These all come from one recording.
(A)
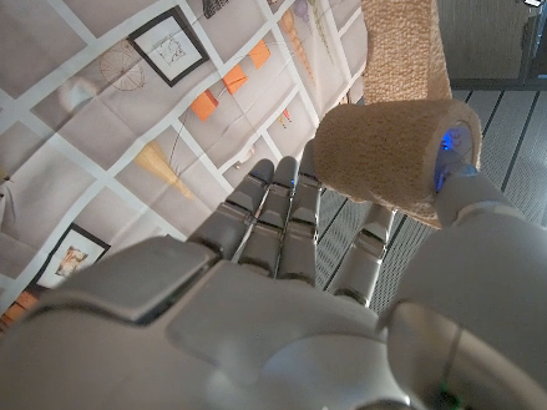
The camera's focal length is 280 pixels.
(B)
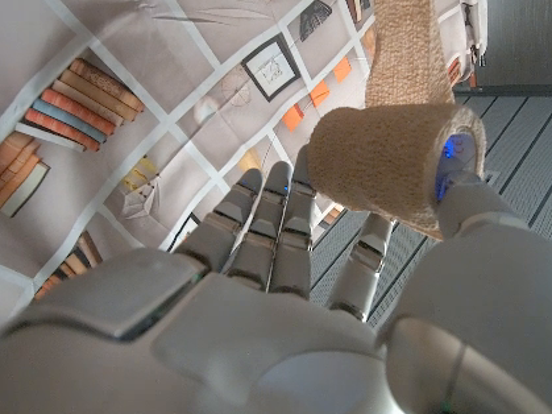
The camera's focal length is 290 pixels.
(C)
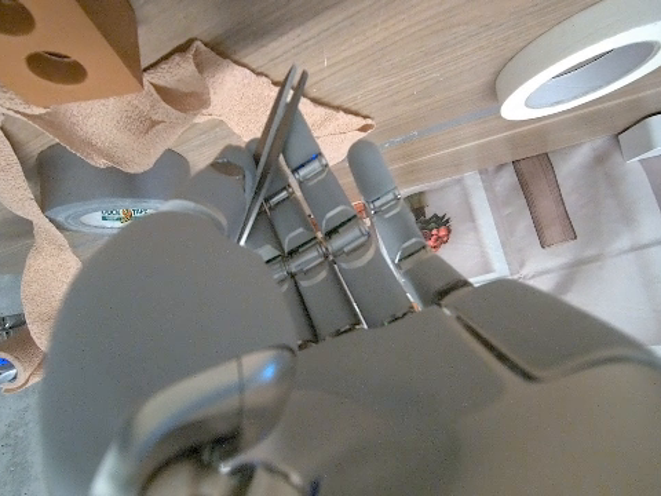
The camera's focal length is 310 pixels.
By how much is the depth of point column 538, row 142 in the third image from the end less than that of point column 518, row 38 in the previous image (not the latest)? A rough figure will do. 37 centimetres.
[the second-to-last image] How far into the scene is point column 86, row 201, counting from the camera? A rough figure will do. 58 centimetres.
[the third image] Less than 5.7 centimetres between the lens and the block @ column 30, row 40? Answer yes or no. No.
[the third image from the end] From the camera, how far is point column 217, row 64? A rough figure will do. 65 centimetres.
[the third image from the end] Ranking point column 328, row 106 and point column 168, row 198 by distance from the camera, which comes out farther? Point column 328, row 106.
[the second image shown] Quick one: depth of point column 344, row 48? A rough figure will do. 76 centimetres.
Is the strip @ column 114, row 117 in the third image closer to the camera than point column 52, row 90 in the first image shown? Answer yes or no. Yes.
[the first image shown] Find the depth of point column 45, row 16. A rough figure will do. 48 centimetres.
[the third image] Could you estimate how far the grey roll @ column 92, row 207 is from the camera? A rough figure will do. 24 centimetres.
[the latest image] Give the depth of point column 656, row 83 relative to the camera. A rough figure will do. 38 centimetres.
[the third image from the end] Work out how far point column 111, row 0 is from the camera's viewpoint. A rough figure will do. 53 centimetres.
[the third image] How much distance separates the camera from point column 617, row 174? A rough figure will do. 53 centimetres.
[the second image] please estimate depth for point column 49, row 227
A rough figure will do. 56 centimetres.
